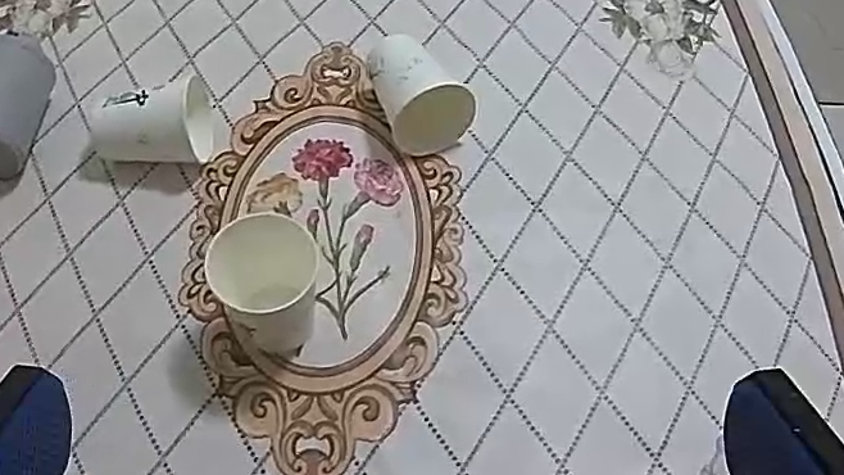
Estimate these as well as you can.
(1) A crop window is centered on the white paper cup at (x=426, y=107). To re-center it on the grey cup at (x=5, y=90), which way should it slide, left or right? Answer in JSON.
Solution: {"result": "left"}
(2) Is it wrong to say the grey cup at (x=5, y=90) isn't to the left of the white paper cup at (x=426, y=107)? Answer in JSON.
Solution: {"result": "yes"}
